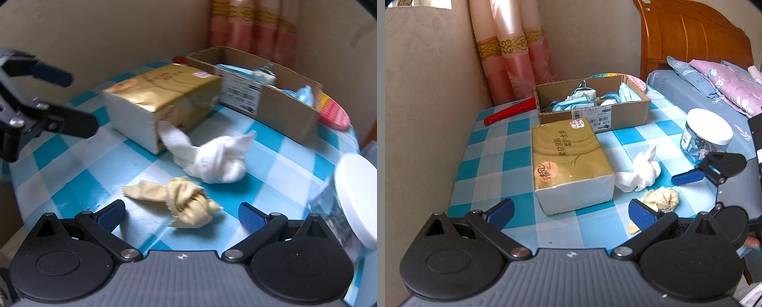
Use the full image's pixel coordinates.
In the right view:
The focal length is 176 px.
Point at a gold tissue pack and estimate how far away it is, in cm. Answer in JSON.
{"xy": [566, 161], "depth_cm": 21.8}
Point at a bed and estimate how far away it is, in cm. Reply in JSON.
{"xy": [693, 91], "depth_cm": 74.4}
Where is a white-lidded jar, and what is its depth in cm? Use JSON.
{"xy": [705, 137], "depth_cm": 22.4}
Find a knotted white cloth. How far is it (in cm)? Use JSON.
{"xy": [640, 171], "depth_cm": 23.4}
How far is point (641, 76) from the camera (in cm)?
111.3
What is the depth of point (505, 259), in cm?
5.6
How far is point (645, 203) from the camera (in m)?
0.217
